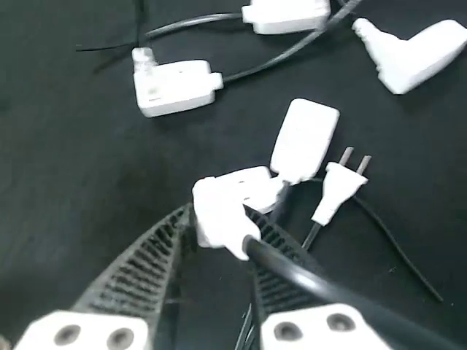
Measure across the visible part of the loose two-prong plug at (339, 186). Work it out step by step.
Real span ≈ 2.0 cm
Opposite edges: (327, 174), (350, 196)
Apparent span = √((350 - 327)² + (196 - 174)²) = 32 px
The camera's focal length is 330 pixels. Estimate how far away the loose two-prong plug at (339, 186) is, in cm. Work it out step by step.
Depth = focal length × real span / apparent span = 330 × 2.0 / 32 = 20.6 cm
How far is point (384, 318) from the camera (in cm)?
8.0
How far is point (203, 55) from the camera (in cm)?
23.8
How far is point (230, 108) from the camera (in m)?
0.231
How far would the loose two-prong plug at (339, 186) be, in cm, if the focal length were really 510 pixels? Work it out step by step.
Depth = focal length × real span / apparent span = 510 × 2.0 / 32 = 31.9 cm
